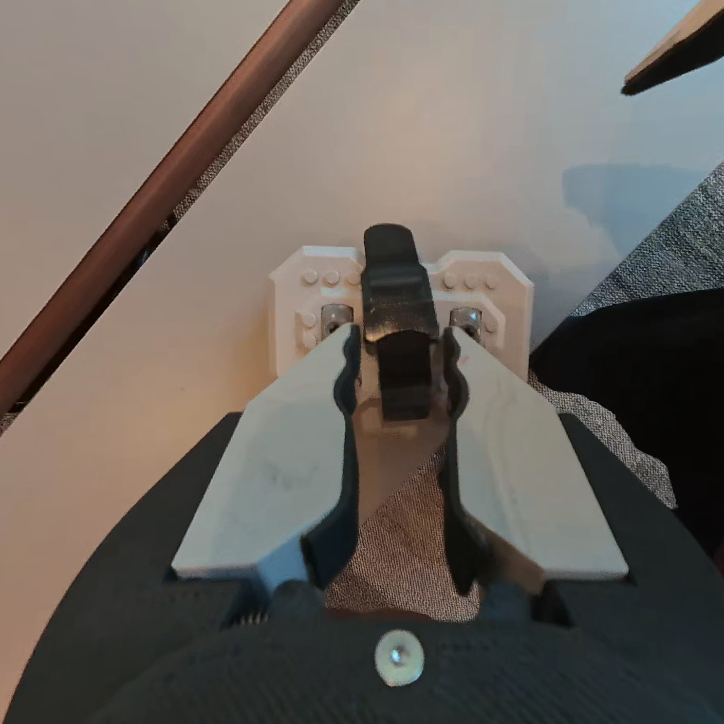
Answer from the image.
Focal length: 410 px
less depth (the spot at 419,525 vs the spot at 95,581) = the spot at 95,581
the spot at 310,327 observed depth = 15.8 cm
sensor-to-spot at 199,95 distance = 18.6 cm
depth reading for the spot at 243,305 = 19.7 cm
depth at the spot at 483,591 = 7.3 cm
